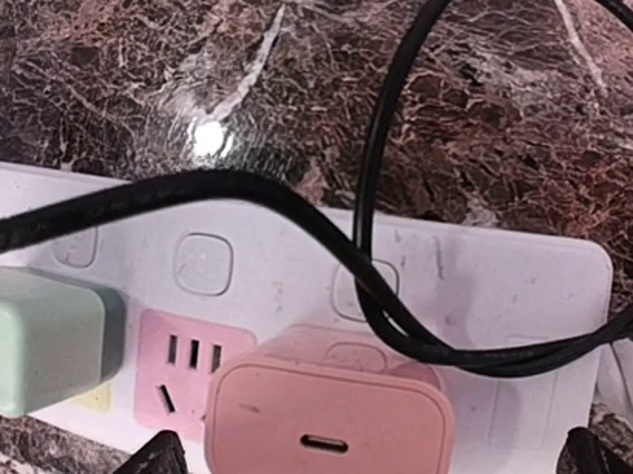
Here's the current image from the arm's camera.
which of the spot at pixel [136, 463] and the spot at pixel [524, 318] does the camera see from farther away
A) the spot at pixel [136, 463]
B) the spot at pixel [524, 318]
B
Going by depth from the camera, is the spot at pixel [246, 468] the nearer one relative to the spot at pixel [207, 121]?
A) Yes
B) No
A
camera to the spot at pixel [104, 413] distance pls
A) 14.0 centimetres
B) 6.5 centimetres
A
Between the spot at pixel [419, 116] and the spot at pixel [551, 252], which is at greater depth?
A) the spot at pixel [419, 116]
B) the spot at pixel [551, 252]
A
